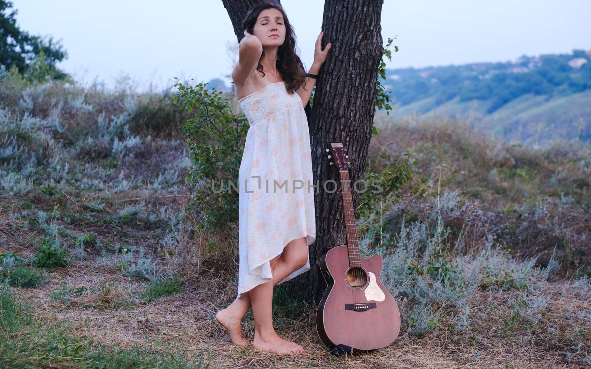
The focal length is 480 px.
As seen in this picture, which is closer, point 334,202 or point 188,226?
point 334,202

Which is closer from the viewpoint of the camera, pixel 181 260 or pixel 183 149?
pixel 181 260

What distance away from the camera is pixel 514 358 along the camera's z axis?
312 cm

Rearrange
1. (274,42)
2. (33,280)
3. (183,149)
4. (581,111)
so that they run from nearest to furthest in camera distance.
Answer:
(274,42), (33,280), (183,149), (581,111)

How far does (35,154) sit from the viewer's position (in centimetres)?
620

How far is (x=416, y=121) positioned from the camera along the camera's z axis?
9.88m

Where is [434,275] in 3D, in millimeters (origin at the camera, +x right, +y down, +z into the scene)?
(1199, 783, 4133)

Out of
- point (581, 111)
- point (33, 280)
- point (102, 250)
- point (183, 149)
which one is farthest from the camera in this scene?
point (581, 111)

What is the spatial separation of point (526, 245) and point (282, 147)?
12.0ft

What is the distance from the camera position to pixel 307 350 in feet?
10.1

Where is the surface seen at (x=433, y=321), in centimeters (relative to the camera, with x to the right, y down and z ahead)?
(96, 96, 334)

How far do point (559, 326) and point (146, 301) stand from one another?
3078 millimetres

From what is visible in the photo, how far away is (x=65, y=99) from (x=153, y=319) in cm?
595

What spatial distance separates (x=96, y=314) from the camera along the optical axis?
131 inches

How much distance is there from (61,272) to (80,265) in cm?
19

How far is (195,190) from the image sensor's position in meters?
4.83

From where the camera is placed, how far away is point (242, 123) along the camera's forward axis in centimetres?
387

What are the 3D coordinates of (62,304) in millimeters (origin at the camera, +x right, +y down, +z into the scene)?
(-1665, 858, 3439)

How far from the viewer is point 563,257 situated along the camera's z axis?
16.8 ft

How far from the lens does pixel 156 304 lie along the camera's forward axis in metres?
3.65

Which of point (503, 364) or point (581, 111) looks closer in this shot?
point (503, 364)

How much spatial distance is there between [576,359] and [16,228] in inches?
191

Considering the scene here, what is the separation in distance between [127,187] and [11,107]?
261cm
